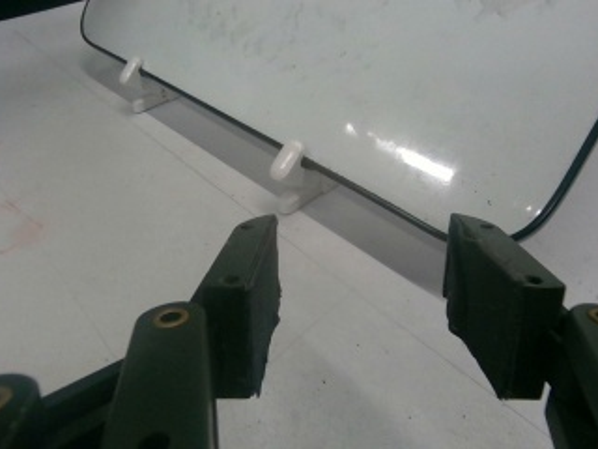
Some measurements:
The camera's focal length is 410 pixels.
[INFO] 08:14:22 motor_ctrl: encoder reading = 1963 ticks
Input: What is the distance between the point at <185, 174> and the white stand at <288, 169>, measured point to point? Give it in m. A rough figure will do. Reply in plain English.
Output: About 0.09 meters, straight-line.
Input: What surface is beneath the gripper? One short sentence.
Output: It is a flat white surface with faint lines and marks.
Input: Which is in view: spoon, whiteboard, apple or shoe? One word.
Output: Whiteboard
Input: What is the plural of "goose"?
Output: Geese
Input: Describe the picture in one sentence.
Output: A dark two-fingered gripper is open above a white surface, facing a glossy white panel with a dark edge held by small white supports.
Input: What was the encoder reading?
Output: 1963 ticks
